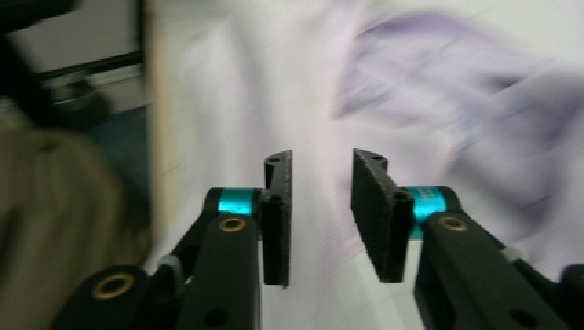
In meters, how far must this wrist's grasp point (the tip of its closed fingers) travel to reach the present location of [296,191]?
0.078

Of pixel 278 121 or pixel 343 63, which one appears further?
pixel 343 63

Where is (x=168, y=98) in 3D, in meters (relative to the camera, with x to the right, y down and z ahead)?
(-0.102, -0.055, 0.248)

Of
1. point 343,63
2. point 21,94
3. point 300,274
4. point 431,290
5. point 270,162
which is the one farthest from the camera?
point 21,94

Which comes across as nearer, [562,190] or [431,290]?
[431,290]

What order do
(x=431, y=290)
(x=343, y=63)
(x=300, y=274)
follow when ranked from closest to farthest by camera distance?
(x=431, y=290), (x=300, y=274), (x=343, y=63)

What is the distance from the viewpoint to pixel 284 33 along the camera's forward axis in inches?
11.29

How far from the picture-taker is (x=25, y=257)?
0.684 ft

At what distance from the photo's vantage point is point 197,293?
0.049m

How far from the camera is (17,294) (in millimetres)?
200

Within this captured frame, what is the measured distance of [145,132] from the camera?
1.161ft

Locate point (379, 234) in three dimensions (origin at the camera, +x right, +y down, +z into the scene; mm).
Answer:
(24, 19, 82)

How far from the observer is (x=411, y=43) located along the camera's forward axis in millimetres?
263

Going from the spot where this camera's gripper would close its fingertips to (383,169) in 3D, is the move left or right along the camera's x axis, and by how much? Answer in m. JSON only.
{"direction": "right", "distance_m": 0.019}

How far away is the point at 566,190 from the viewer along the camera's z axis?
0.174 meters

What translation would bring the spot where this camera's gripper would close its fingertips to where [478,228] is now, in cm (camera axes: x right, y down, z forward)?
(3.3, 0.8, -4.6)

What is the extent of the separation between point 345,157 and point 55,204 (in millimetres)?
228

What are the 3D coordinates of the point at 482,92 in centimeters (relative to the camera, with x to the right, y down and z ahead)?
(14.3, -5.4, 22.3)

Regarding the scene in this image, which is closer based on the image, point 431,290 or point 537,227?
point 431,290

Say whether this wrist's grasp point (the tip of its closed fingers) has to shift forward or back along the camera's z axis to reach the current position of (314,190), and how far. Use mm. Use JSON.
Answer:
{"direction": "forward", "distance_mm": 76}

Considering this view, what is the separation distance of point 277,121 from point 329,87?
0.053 meters

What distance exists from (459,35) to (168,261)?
0.981 feet

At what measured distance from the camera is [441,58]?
0.249m

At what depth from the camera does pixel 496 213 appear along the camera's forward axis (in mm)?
170

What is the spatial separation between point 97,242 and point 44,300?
0.168 feet

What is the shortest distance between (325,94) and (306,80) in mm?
23

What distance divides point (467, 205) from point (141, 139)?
33.4cm
